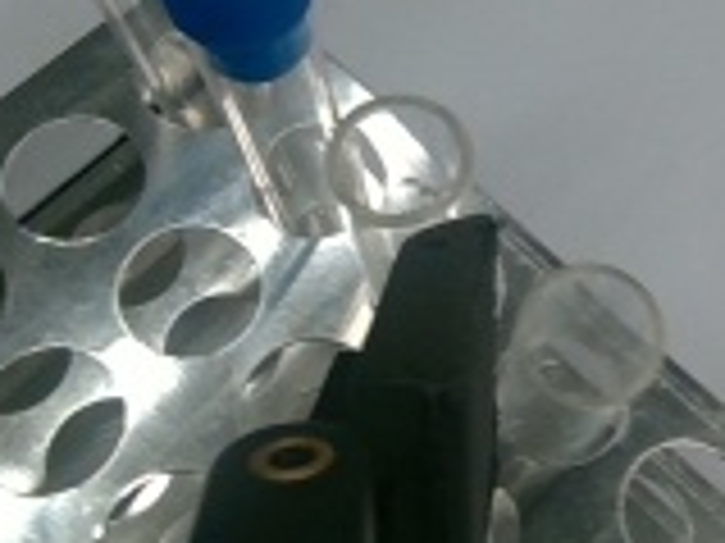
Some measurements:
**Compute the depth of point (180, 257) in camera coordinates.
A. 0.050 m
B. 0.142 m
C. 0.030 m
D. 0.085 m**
B

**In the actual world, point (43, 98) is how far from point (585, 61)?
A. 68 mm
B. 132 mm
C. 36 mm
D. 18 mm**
B

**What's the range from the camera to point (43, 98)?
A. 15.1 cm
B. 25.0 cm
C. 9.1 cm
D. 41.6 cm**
A

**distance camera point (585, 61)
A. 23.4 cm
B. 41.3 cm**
A

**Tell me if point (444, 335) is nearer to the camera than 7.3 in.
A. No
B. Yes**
B

